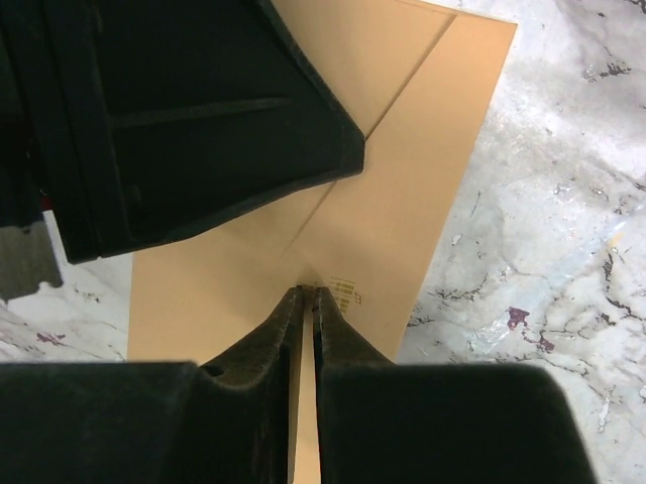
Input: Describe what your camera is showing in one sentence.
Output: A flat tan paper item that looks like an envelope lies on a white and grey marbled surface, with black gripper fingers over it at the bottom and a large black object reaching in from the upper left.
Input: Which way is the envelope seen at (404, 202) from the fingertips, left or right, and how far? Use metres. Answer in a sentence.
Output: The left-right offset of the envelope seen at (404, 202) with respect to the end effector is 0.033 m right.
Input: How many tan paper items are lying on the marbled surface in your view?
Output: Just one
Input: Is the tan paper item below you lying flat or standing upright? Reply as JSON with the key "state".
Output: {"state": "lying flat"}
